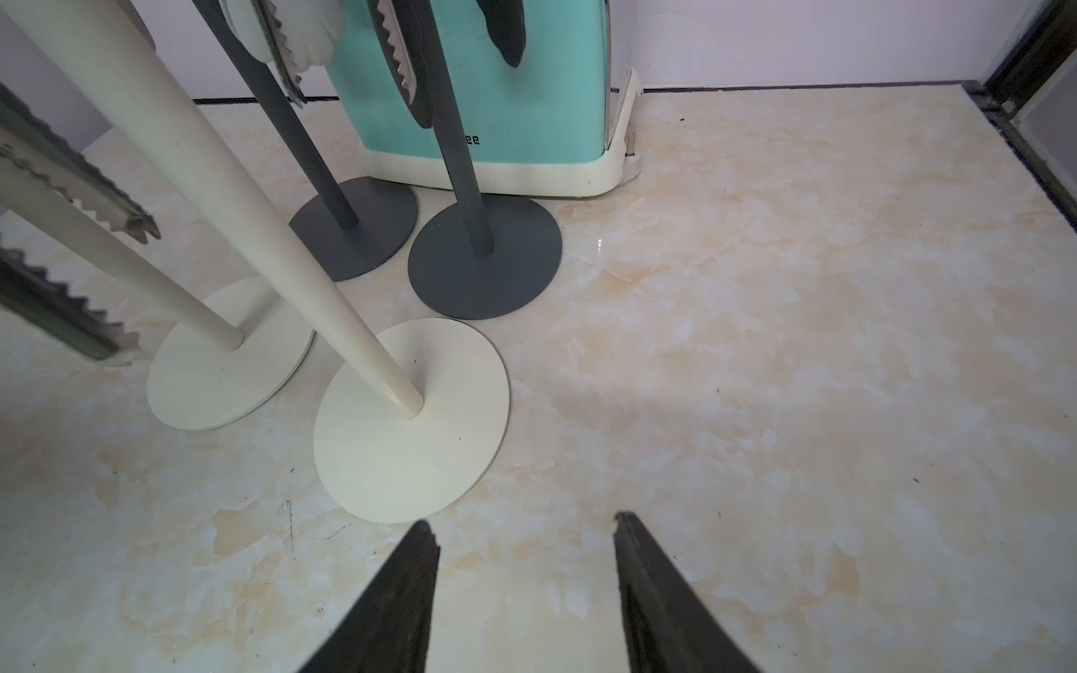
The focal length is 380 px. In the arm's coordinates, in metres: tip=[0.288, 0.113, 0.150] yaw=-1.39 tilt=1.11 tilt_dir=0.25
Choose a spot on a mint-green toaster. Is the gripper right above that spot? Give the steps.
Mint-green toaster: at (544, 113)
Spot straight below the gripper: (560, 587)
Gap right in the picture ≈ 0.006 m, ignoring height (the point only appears left of the landing spot because of the viewpoint)
Gap up in the picture ≈ 0.285 m
Picture right, in the arm's axes = (cos(yaw), sin(yaw)) = (cos(-1.39), sin(-1.39)) = (0.180, -0.984)
Picture up, in the arm's axes = (-sin(yaw), cos(yaw)) = (0.984, 0.180)
Move = gap right · picture right + gap up · picture up = 0.006 · (0.180, -0.984) + 0.285 · (0.984, 0.180) = (0.282, 0.045) m
Target = tip + move = (0.288, 0.113) + (0.282, 0.045) = (0.570, 0.158) m
Length of the move = √(0.282² + 0.045²) = 0.286 m
Lined up (within 0.02 m)? 0.286 ≥ 0.02, so no
